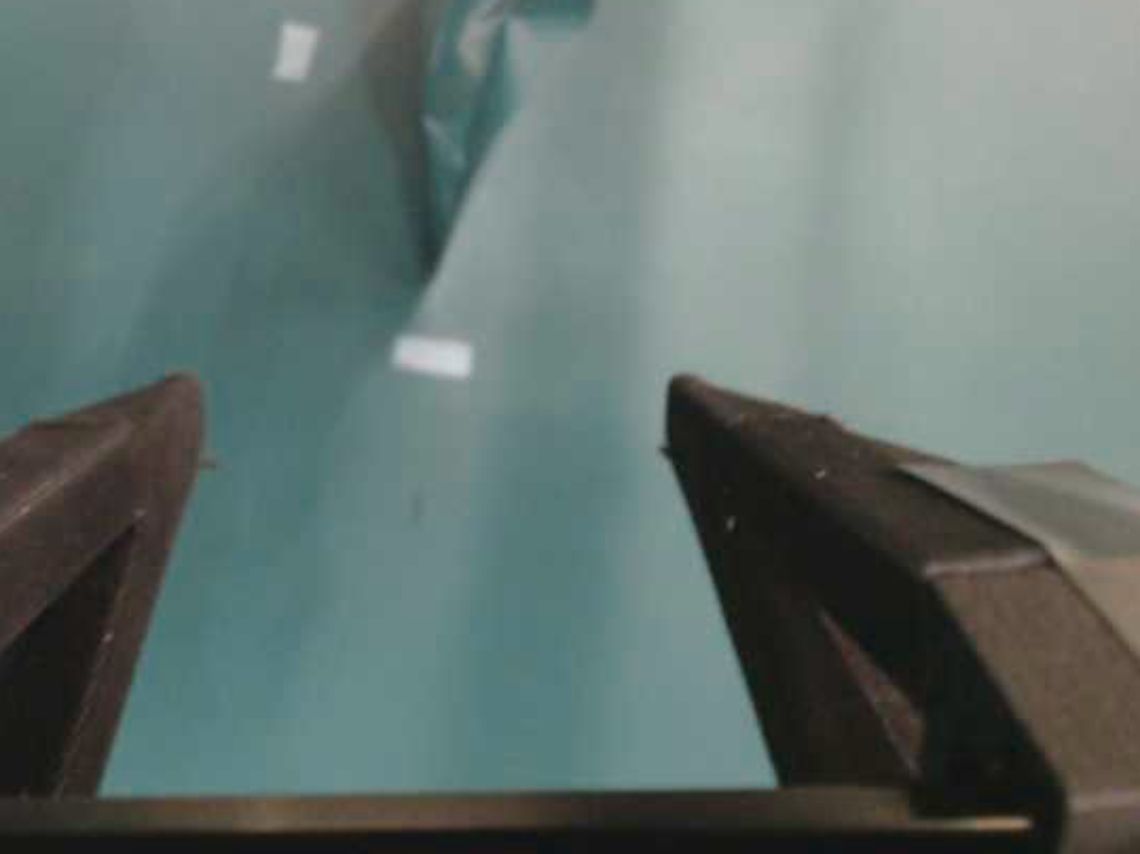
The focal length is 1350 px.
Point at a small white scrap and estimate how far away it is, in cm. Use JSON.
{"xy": [426, 356], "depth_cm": 30.2}
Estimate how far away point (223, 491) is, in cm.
27.8
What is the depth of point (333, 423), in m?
0.290
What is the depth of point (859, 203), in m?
0.343
